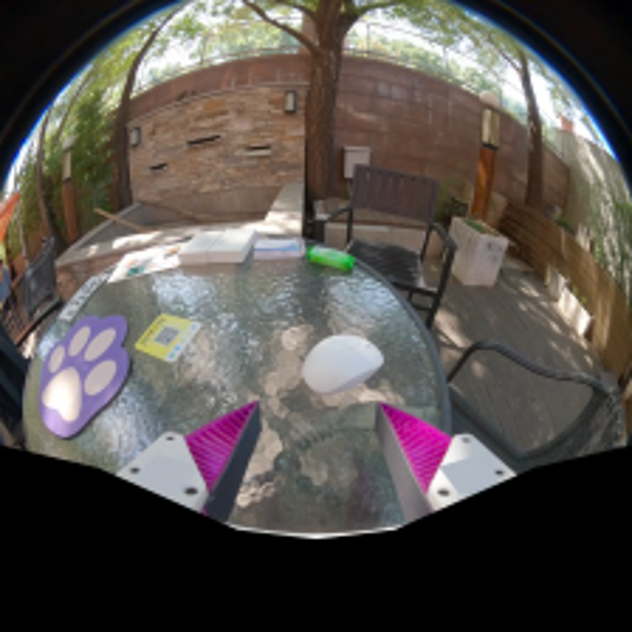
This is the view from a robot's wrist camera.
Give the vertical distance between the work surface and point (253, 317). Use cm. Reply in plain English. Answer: Its height is 0.0 cm.
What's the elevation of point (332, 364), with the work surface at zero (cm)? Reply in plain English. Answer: It's 3.0 cm up.
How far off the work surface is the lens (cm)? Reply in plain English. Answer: It's 22.9 cm up.
